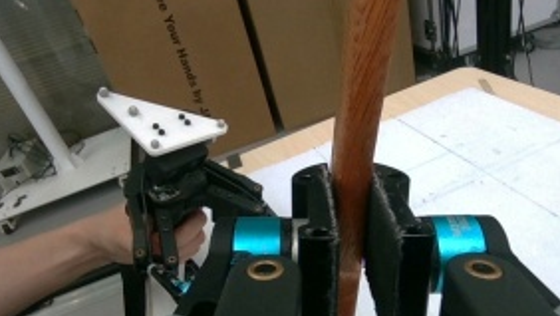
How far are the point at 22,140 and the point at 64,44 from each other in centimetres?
58.8

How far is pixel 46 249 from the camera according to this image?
0.408 metres

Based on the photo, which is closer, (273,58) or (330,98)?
(273,58)

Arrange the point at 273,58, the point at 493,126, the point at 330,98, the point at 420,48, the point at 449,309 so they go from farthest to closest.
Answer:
the point at 420,48 → the point at 330,98 → the point at 273,58 → the point at 493,126 → the point at 449,309

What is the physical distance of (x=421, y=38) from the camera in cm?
232.0

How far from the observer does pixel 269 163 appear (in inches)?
25.44

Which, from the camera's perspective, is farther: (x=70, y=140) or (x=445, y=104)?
(x=70, y=140)

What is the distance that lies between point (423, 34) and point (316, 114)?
0.729 meters

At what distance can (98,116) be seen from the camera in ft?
8.983

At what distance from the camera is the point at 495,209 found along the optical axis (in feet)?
1.332

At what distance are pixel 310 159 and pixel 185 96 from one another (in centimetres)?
154.2

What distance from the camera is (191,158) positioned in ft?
1.122

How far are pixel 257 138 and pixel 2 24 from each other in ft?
4.904

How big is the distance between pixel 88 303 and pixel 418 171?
4.429 ft

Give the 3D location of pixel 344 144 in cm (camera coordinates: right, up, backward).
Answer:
(1.4, 0.3, -9.1)

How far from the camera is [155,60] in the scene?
1929 mm

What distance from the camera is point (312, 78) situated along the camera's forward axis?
2.131 m

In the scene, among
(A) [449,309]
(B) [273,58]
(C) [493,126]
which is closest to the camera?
(A) [449,309]

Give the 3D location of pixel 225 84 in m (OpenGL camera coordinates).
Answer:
(-0.252, 0.340, -2.056)

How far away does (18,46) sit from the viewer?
2.459 meters

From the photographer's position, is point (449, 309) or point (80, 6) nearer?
point (449, 309)

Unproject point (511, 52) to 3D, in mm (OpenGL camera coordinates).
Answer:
(799, 363, -1468)

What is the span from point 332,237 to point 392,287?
0.050 ft
